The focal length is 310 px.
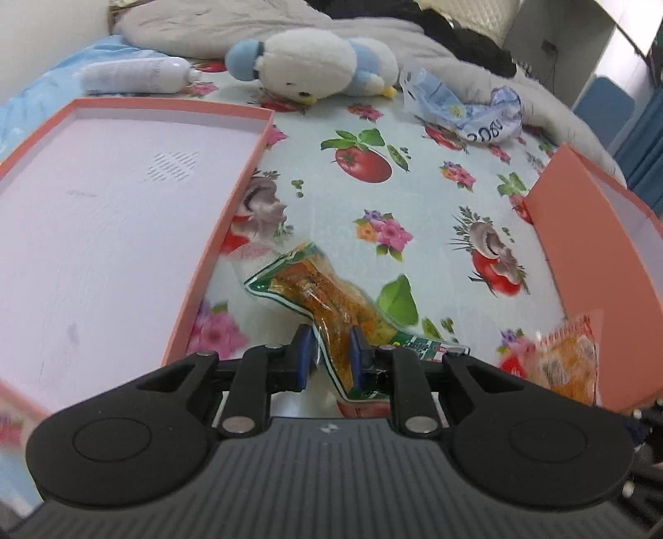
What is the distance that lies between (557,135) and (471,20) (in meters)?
1.33

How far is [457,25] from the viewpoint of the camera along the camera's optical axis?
1078 millimetres

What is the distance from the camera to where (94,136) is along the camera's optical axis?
0.28m

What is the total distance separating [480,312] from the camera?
25.2 cm

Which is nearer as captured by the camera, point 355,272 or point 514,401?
point 514,401

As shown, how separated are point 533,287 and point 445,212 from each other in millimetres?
133

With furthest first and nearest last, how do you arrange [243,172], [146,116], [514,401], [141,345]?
1. [146,116]
2. [243,172]
3. [141,345]
4. [514,401]

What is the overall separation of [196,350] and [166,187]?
0.16 m

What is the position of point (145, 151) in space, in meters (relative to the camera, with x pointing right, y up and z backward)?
(-0.203, 0.119, -0.280)

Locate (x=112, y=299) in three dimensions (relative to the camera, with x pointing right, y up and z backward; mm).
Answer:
(-157, -29, -180)

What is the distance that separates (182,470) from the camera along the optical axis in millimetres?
43

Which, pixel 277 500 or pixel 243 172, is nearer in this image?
pixel 277 500

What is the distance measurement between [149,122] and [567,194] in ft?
1.74

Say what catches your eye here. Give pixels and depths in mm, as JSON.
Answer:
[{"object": "crumpled plastic bag", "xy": [468, 108], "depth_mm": 476}, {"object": "deep pink box", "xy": [580, 232], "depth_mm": 269}, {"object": "shallow pink tray", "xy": [232, 199], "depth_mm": 232}, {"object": "white bottle", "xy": [133, 75], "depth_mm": 332}, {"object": "white-and-blue plush toy", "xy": [315, 66], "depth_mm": 330}]

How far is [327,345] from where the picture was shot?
14.6cm

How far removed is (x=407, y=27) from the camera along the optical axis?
0.60 metres

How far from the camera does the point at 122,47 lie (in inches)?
19.08

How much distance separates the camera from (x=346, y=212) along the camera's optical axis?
11.36 inches
